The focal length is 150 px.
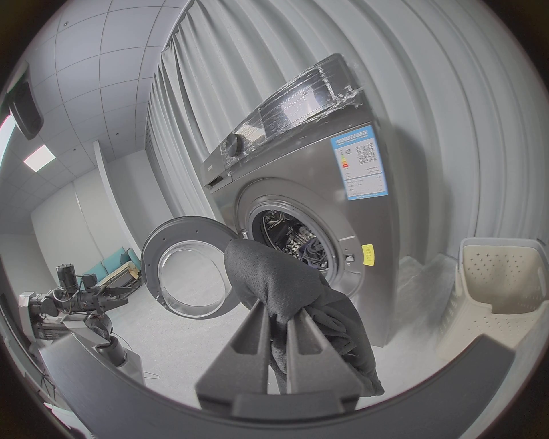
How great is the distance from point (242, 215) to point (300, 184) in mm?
289

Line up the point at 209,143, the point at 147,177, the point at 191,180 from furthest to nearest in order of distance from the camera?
the point at 147,177 > the point at 191,180 > the point at 209,143

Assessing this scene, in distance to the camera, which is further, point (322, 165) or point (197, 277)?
point (197, 277)

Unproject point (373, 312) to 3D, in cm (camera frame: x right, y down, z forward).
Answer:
(27.2, 26.0, 32.4)

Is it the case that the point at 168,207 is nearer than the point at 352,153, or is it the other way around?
the point at 352,153

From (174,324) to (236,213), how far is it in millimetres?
1141

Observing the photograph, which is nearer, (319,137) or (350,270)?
(319,137)

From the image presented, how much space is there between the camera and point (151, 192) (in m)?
3.23

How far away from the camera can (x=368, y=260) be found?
27.2cm

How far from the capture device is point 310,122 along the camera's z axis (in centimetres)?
21.4

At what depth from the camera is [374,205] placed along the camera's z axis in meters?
0.22

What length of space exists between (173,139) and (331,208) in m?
1.79

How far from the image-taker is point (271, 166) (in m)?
0.32

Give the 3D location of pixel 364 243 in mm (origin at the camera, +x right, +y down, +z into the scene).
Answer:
(176, 49, 265)

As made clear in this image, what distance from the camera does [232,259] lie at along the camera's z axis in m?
0.11

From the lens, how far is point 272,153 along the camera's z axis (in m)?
0.30

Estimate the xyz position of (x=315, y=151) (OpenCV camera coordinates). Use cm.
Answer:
(7.1, -11.8, 24.2)

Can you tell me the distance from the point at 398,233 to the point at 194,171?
155.9cm

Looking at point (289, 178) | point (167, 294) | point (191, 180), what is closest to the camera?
point (289, 178)

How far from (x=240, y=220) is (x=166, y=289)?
1.379ft

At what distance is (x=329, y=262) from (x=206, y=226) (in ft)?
1.39

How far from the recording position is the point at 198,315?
18.32 inches

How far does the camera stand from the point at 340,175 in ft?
0.77
